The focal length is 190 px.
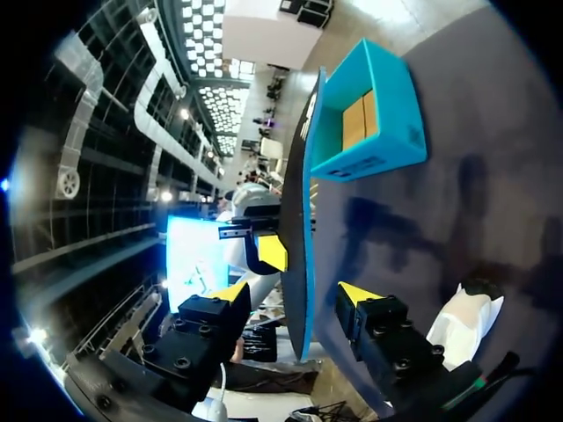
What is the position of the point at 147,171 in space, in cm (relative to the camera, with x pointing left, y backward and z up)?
(465.7, -440.3, 141.1)

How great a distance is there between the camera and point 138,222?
167.85 inches

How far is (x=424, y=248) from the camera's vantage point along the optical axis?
0.29 metres

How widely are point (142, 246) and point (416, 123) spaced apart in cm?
656.0

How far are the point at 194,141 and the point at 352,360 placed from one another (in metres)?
8.54

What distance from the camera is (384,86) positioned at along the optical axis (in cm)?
25.9

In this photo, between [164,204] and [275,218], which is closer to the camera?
[275,218]

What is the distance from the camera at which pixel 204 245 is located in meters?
1.54

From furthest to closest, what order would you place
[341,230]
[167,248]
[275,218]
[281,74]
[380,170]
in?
[281,74] > [167,248] > [341,230] > [380,170] > [275,218]

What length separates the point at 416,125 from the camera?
0.28 metres

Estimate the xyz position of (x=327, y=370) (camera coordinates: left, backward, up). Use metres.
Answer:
(-0.442, -1.779, -2.030)

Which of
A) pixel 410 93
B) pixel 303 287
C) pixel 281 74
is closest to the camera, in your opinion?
pixel 303 287

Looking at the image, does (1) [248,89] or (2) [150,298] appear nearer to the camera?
(2) [150,298]

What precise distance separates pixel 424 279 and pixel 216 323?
36.0 centimetres

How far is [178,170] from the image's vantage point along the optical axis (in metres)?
6.14

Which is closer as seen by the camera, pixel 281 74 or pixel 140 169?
pixel 140 169

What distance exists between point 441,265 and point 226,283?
1725 mm

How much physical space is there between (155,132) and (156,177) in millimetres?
1481

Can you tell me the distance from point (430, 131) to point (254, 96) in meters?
7.44

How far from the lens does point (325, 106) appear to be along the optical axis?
23.76 inches

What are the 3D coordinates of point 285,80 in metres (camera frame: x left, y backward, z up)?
(0.329, -5.734, 5.229)

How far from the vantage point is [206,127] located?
6.80 m

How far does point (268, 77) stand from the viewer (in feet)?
18.21
